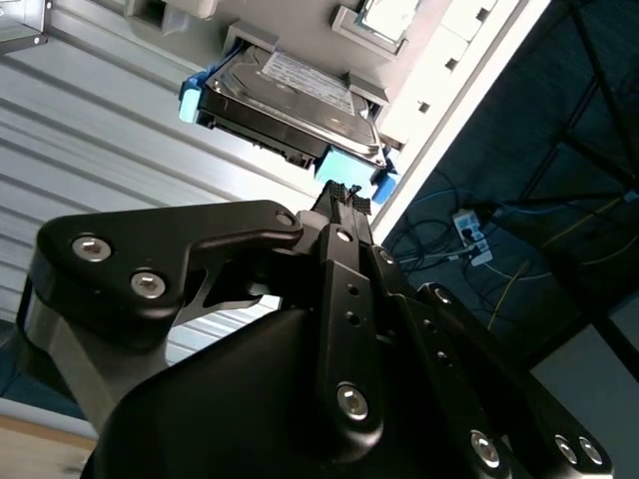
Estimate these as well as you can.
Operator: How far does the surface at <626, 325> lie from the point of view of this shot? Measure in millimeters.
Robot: 1388 millimeters
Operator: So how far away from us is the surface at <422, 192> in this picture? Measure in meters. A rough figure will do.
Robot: 1.30 meters
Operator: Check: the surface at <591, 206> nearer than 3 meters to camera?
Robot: Yes
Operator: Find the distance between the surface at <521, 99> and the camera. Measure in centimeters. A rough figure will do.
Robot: 112 centimeters
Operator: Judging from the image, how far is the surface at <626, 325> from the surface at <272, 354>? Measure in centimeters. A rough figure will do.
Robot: 174 centimeters
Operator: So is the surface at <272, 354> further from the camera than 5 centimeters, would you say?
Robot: Yes
